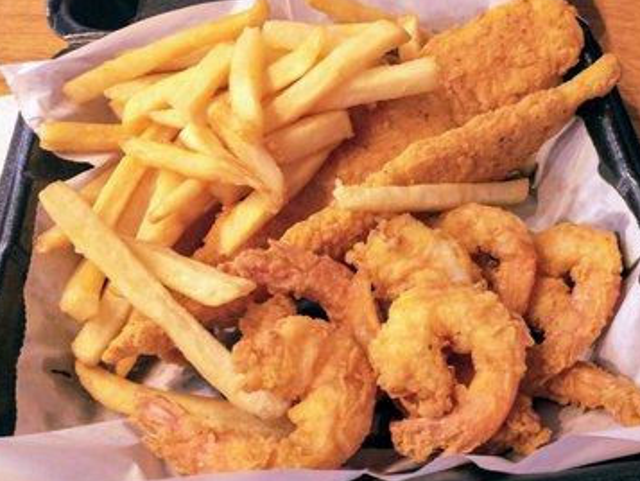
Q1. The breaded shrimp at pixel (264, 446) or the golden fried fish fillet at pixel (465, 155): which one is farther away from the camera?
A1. The golden fried fish fillet

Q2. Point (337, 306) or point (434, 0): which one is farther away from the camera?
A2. Point (434, 0)

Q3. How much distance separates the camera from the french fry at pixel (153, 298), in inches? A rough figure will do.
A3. 15 inches

